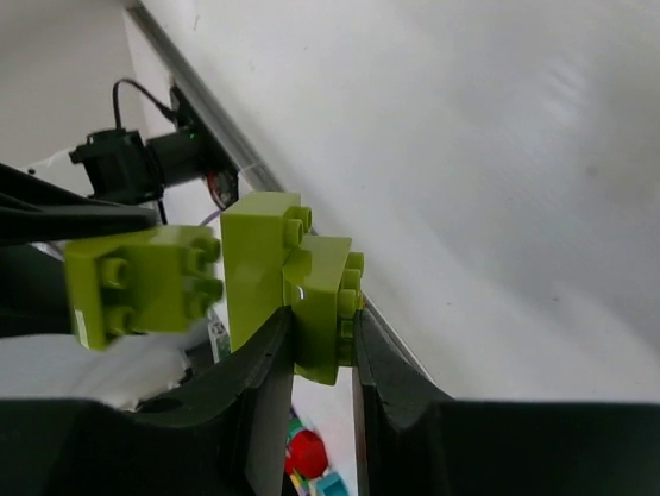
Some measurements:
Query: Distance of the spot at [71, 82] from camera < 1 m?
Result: yep
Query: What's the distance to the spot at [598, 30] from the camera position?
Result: About 15.3 cm from the camera.
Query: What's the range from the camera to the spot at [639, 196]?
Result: The spot at [639, 196] sits about 16.0 cm away.
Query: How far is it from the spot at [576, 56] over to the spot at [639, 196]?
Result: 5.4 cm or so.
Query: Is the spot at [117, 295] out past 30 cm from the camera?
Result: nope
